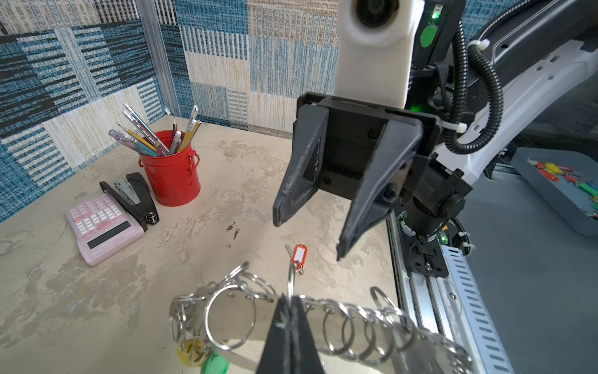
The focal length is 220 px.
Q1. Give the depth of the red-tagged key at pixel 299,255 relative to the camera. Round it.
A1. around 15 inches

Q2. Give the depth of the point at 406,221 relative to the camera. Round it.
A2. around 18 inches

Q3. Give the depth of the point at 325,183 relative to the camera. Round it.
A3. around 7 inches

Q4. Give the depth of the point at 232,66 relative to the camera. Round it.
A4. around 25 inches

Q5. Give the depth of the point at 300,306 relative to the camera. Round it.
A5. around 3 inches

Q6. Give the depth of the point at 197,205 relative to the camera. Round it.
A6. around 18 inches

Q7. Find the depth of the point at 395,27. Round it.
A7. around 4 inches

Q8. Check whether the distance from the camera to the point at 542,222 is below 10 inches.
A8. no

